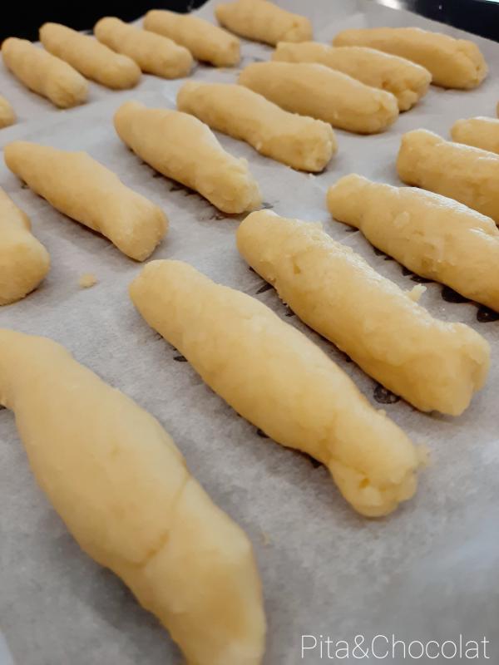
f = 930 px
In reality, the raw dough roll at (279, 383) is 23 mm wide.
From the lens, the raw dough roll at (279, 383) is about 211 mm away.
